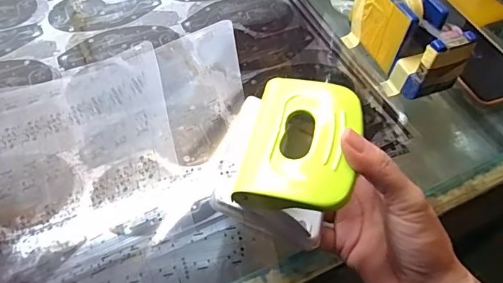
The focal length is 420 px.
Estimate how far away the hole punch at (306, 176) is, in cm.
29.3
